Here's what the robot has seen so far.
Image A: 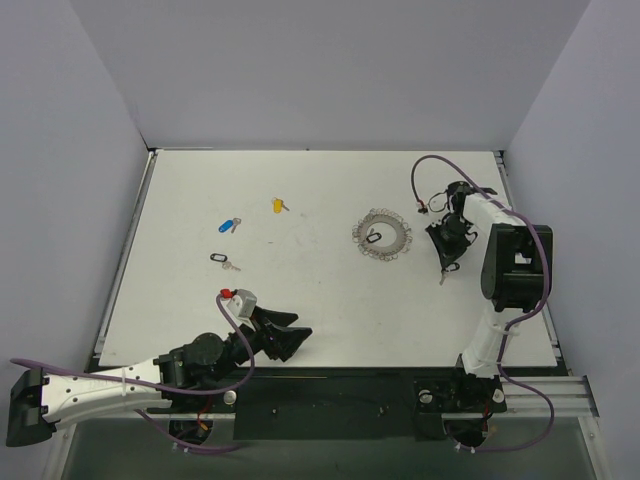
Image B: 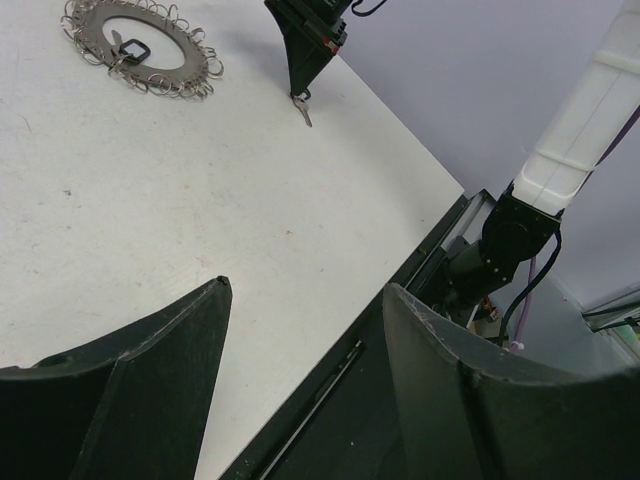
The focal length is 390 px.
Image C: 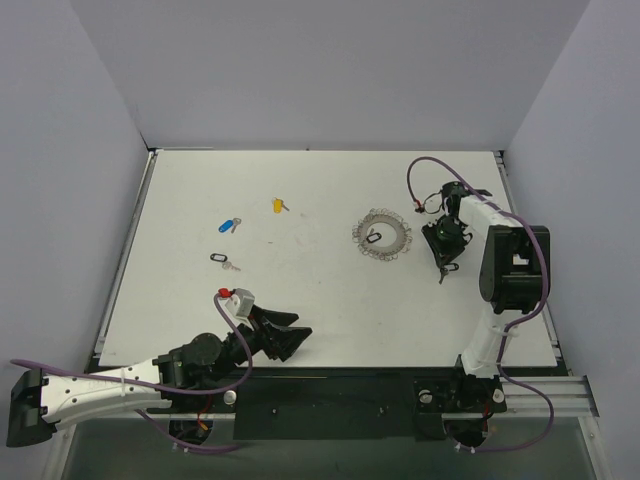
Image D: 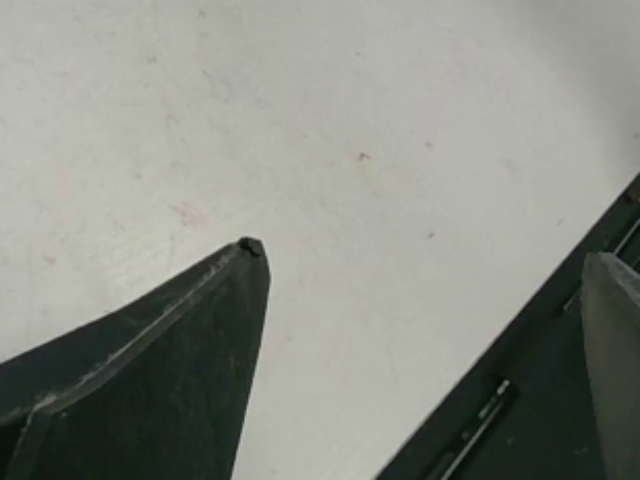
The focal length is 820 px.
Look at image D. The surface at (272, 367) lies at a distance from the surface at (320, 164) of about 10 centimetres.
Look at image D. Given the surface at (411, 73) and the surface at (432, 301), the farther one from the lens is the surface at (411, 73).
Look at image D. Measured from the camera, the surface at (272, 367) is 32 centimetres away.
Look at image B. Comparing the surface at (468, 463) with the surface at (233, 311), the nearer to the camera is the surface at (468, 463).
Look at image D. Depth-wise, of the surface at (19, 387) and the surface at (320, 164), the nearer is the surface at (19, 387).
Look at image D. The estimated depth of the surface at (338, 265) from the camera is 35 centimetres.
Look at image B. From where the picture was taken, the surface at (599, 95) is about 33 centimetres away.
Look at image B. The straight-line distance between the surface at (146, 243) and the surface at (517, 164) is 63 centimetres.
